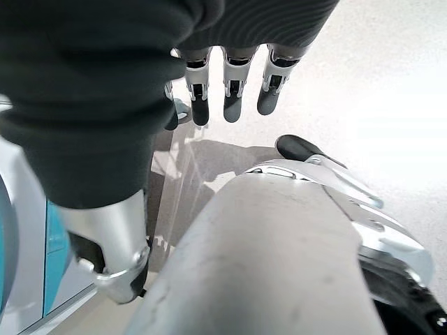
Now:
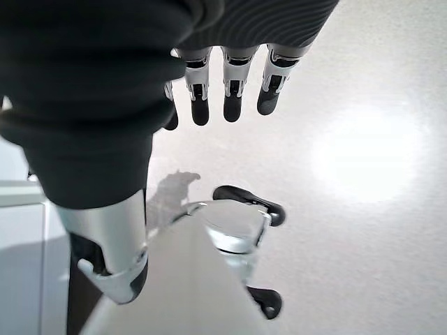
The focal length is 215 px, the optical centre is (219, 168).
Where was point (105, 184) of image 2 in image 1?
on the gripper
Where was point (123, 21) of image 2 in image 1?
on the gripper
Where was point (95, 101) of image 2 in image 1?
on the gripper
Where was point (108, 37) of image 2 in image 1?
on the gripper
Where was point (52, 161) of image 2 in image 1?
on the gripper
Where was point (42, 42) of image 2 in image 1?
on the gripper
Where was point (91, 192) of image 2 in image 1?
on the gripper
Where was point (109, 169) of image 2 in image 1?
on the gripper
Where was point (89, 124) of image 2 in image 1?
on the gripper
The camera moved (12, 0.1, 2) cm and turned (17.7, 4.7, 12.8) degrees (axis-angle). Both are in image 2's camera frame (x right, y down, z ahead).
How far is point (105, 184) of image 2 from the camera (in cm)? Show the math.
Same point in image 1: it moves with the camera, so can't triangulate
Depth by eye: about 6.0 cm
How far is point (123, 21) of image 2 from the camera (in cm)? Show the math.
Same point in image 1: it moves with the camera, so can't triangulate
Depth by eye: about 4.3 cm
